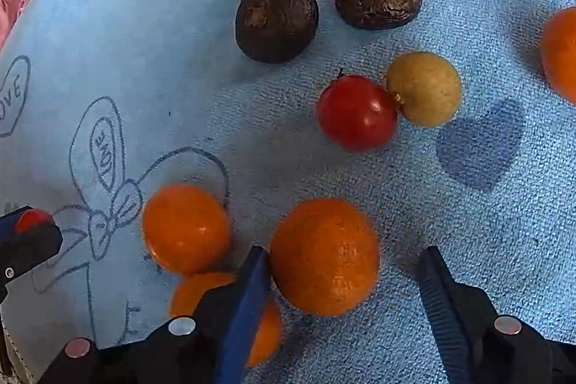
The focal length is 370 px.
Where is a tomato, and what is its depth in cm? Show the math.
Location: (357, 113)
Edge pixels: (322, 92), (392, 135)
Size in the image = √((392 − 322)² + (135 − 92)²) = 82 px
Physical size ≈ 2.9 cm
Depth = focal length × physical size / size in the image = 370 × 2.9 / 82 = 13.1 cm
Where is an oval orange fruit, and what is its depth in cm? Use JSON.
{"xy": [184, 224], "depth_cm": 13.3}
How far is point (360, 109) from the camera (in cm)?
12.4
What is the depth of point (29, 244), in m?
0.129
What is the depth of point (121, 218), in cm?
17.4
